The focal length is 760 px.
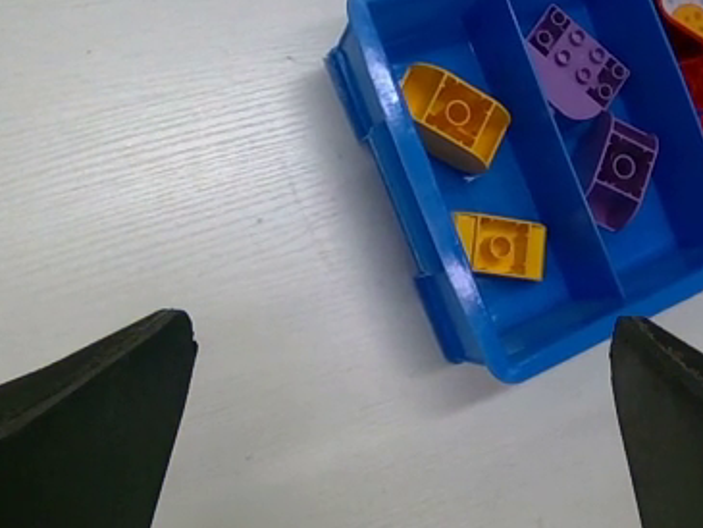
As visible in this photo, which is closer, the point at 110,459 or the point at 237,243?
the point at 110,459

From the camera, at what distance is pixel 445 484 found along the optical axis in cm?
42.5

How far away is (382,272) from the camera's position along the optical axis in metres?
0.426

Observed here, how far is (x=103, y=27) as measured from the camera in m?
0.405

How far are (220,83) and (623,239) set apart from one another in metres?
0.253

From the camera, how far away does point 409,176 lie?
34.4 centimetres

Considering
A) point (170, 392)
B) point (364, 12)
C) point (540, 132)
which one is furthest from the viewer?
point (540, 132)

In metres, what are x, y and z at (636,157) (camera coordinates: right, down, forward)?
(0.162, -0.061, 0.414)

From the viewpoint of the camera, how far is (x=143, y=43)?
16.07 inches

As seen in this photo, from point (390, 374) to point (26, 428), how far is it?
336 millimetres

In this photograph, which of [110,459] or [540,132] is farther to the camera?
[540,132]

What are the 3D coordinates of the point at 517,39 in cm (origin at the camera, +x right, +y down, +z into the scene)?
(8.7, -11.8, 38.8)

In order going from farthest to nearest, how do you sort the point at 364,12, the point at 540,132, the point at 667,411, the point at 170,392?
the point at 540,132 → the point at 364,12 → the point at 170,392 → the point at 667,411

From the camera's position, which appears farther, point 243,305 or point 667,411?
point 243,305

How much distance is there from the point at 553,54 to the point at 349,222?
15.3cm

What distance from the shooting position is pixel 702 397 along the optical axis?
9.7 cm

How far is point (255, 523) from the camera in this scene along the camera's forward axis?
0.404 meters

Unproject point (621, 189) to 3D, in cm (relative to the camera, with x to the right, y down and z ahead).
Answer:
(15.3, -4.2, 41.7)

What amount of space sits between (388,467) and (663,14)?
0.308m

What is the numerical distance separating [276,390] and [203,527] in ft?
0.255

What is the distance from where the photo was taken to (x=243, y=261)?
41.1 cm

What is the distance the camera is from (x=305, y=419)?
41.2 cm

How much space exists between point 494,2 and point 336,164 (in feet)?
0.402
